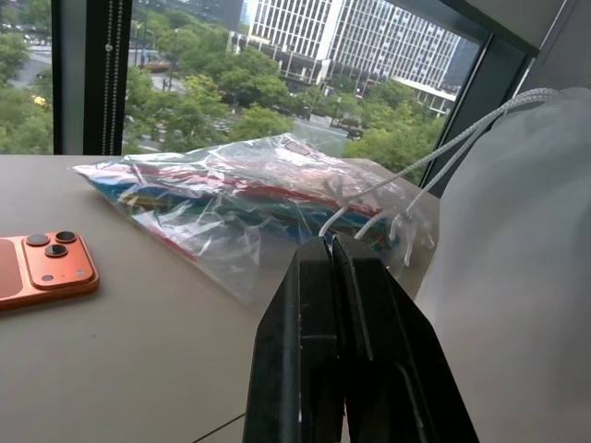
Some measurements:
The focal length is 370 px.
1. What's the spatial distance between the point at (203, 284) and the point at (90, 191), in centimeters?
It's about 17.6 centimeters.
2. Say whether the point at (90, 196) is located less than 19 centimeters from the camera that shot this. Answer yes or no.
no
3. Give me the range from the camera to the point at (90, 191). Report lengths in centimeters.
Around 37.8 centimeters.
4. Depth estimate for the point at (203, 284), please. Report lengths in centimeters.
The camera is 30.8 centimeters from the point at (203, 284).
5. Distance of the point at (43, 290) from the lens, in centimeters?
Looks like 25.3 centimeters.
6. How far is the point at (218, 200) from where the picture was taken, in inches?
15.4 inches or so.
